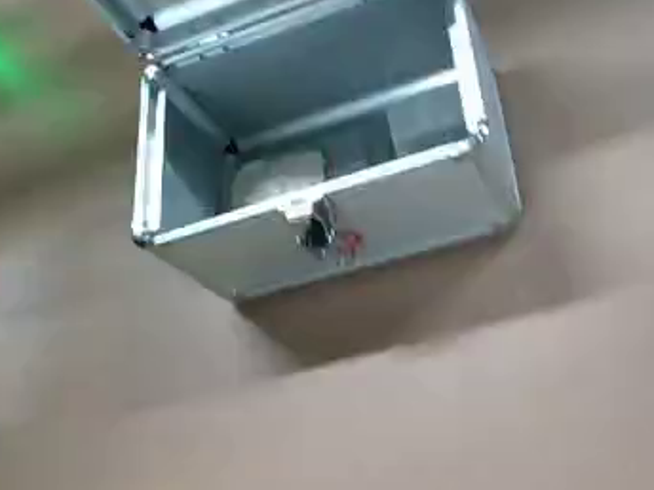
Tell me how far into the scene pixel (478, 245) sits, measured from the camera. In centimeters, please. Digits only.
53.8
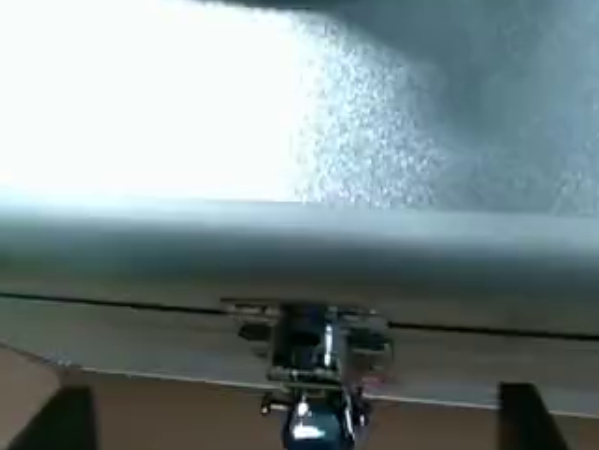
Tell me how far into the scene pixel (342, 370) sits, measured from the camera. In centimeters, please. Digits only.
15.5
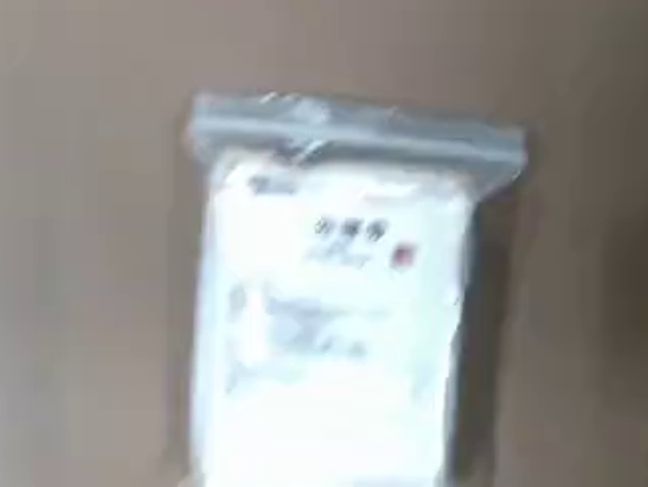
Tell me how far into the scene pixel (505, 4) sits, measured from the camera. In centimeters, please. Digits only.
23.0
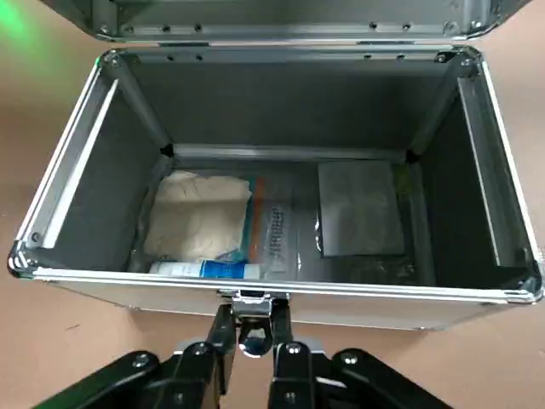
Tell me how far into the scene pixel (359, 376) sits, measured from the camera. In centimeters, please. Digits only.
9.4
